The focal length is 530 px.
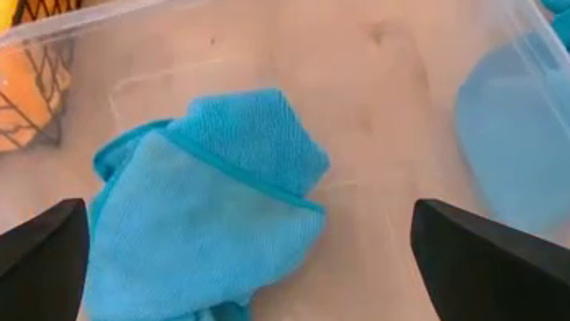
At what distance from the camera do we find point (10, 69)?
0.839 ft

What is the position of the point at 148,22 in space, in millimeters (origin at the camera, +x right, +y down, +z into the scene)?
(-67, -68, 253)

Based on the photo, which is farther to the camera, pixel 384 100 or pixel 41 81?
pixel 384 100

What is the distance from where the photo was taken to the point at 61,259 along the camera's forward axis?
0.085 metres

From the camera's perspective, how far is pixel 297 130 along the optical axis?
29.7cm

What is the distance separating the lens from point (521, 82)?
21.0 cm

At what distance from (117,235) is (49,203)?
139 millimetres

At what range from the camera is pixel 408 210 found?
1.114 feet

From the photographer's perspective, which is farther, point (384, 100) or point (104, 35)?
point (384, 100)

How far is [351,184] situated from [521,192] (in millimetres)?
96

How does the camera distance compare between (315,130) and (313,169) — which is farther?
(315,130)

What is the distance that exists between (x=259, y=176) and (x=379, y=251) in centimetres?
8.9

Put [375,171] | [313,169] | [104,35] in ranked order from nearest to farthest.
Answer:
[104,35] < [313,169] < [375,171]

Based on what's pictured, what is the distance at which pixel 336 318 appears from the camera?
12.10 inches

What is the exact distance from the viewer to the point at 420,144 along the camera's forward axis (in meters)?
0.364

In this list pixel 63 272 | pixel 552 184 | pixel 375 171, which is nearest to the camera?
pixel 63 272

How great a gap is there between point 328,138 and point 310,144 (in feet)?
0.247

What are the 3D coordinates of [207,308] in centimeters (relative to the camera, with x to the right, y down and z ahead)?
(-4.2, 7.9, 28.4)

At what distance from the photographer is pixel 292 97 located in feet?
1.310

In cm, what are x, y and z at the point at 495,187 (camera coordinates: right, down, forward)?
(12.2, 1.6, 33.5)

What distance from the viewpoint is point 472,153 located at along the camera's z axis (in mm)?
353

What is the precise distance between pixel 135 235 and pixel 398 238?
0.157 meters

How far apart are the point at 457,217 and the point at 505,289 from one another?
1.7 centimetres
